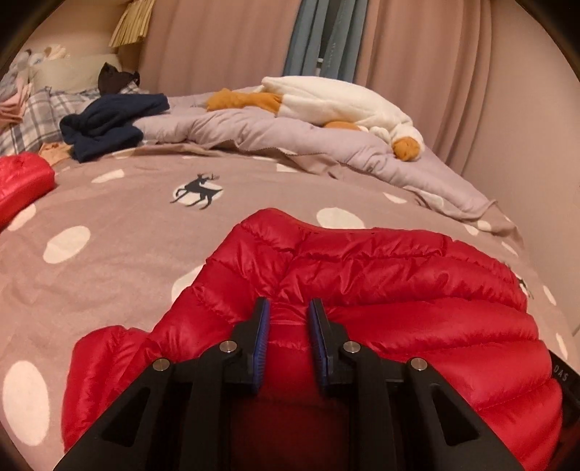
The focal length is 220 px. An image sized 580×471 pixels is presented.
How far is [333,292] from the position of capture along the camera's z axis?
5.01 inches

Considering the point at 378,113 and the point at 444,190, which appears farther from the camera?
the point at 378,113

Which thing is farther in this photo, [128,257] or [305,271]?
[128,257]

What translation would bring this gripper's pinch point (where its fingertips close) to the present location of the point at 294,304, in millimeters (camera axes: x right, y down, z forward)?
(3, -4, -7)

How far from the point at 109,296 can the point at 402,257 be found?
0.218 m

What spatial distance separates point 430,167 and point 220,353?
757 millimetres

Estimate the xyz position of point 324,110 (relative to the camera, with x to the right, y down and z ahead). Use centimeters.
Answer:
(10.0, -39.5, 54.3)

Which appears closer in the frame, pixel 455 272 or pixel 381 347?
pixel 381 347

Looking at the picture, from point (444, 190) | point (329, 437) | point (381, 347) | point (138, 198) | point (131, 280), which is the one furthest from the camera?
point (444, 190)

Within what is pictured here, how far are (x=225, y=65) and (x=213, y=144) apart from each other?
3.315ft

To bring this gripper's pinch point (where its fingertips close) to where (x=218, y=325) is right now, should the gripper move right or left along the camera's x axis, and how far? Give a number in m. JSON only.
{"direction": "left", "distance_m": 0.036}

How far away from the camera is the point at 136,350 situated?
89 millimetres

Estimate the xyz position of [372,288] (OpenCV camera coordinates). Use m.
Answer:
(0.049, 0.023, 0.125)

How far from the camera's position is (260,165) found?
1.272 feet

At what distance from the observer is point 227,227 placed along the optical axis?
0.759 feet

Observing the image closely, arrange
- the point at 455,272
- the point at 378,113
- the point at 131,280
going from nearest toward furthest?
1. the point at 455,272
2. the point at 131,280
3. the point at 378,113

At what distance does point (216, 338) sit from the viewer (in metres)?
0.098

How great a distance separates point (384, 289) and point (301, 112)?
1.943 ft

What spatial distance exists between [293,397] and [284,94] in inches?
26.96

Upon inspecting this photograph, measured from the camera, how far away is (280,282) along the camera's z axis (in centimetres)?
13.2

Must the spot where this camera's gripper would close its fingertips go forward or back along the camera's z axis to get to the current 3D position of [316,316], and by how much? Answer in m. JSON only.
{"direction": "back", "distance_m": 0.031}

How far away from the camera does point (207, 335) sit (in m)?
0.099

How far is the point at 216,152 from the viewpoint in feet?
1.326

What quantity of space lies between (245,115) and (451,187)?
1.813 ft

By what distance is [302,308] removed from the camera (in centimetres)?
11.9

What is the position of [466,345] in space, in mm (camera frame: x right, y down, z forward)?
(101, 55, 88)

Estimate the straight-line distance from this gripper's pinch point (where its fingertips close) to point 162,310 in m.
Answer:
0.089
